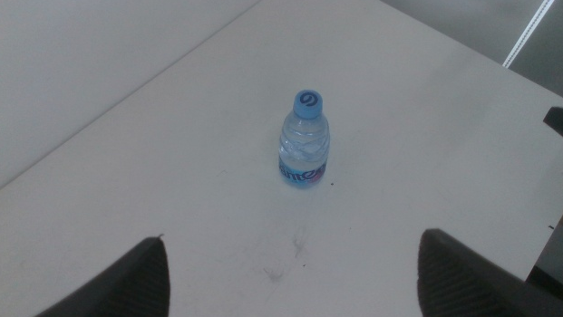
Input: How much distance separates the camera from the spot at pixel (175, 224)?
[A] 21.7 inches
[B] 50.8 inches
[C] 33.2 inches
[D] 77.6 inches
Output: [A]
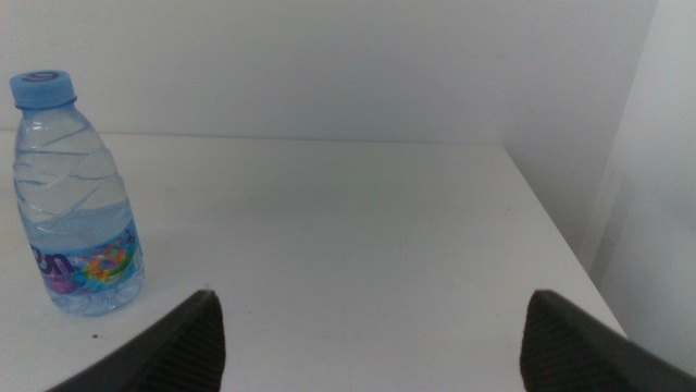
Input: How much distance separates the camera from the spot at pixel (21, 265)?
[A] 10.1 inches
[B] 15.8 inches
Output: [B]
